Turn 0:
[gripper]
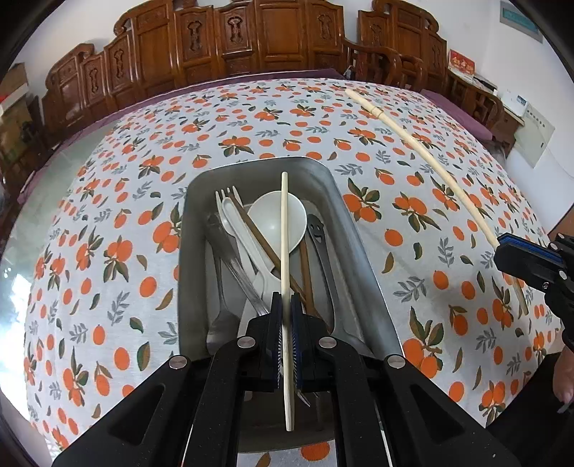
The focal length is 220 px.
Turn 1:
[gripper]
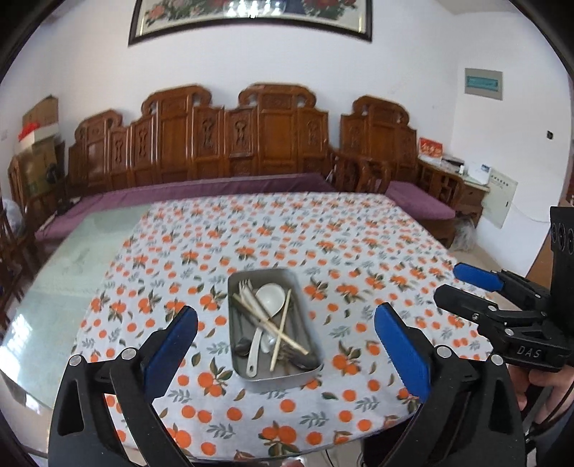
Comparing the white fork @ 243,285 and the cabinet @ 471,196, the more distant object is the cabinet.
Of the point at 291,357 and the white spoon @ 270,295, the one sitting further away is the white spoon @ 270,295.
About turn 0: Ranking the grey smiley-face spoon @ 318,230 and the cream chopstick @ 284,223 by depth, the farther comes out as the grey smiley-face spoon.
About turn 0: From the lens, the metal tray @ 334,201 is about 18 centimeters away.
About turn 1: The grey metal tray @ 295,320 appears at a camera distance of 37 centimeters.
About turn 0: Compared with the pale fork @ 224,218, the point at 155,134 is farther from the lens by 15 centimeters.
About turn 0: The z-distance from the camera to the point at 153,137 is 34 centimeters.
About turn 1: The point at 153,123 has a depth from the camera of 115 centimeters.
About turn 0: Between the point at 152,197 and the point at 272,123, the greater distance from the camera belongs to the point at 272,123.
